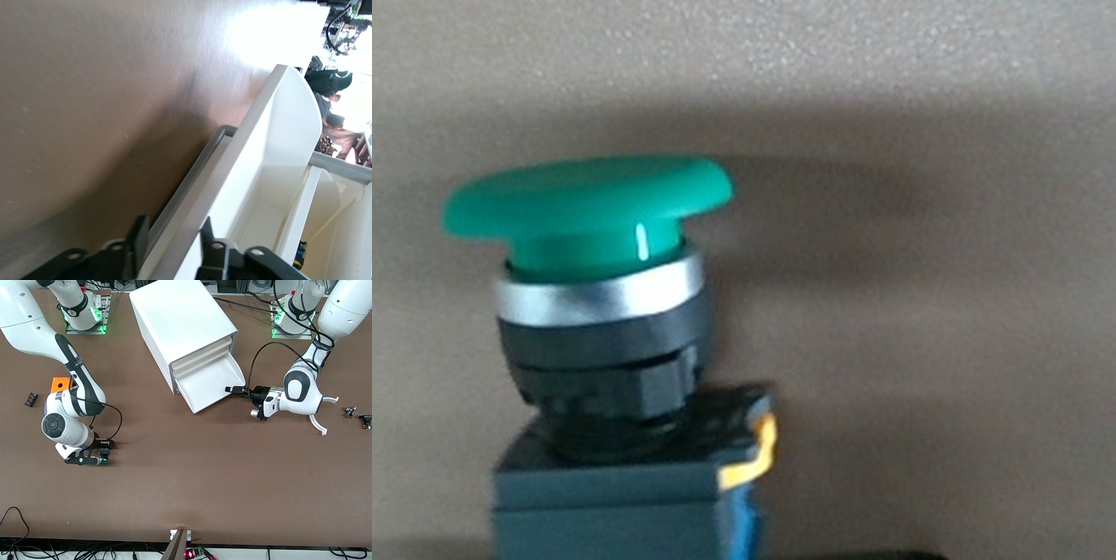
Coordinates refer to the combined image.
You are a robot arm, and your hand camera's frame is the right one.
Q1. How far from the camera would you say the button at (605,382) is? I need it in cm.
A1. 12.3 cm

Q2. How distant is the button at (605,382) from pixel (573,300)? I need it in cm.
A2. 1.2 cm

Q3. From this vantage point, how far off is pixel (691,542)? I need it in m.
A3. 0.121 m

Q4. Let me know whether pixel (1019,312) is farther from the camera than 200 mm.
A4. No

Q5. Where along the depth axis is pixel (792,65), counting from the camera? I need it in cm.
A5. 13.6 cm

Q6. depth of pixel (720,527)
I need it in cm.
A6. 12.1 cm

